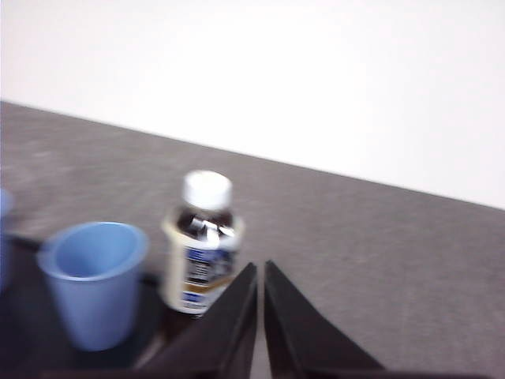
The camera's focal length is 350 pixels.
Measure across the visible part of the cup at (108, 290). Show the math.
Real size ≈ 12.1 cm
Edges: (81, 224), (127, 335)
Size in pixels = √((127 - 81)² + (335 - 224)²) = 120 px
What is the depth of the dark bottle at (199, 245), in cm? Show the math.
Real size ≈ 11.8 cm
Edges: (186, 312), (214, 172)
Size in pixels = √((214 - 186)² + (312 - 172)²) = 143 px
Distance = focal length · real size / size in pixels = 350 · 11.8 / 143 = 28.9 cm
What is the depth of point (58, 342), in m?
0.353
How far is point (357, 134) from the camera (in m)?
0.730
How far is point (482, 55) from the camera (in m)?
0.616
